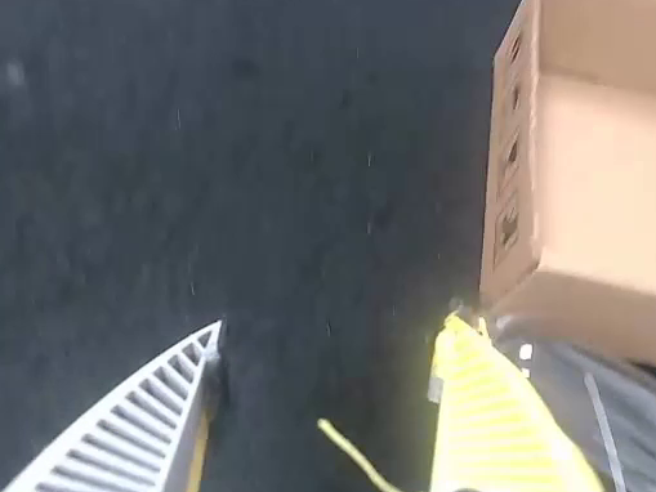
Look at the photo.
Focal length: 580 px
Relative to the camera, the box near (588, 202) sits at a depth of 25.8 cm.
Relative to the camera, the spot at pixel (30, 397) sits at a depth of 19.0 cm.
Relative to the camera, the spot at pixel (312, 407) sits at a depth of 20.2 cm.
Relative to the camera, the spot at pixel (639, 487) sits at a depth of 19.1 cm.
Relative to the camera, the spot at pixel (134, 264) sits at a depth of 21.7 cm.
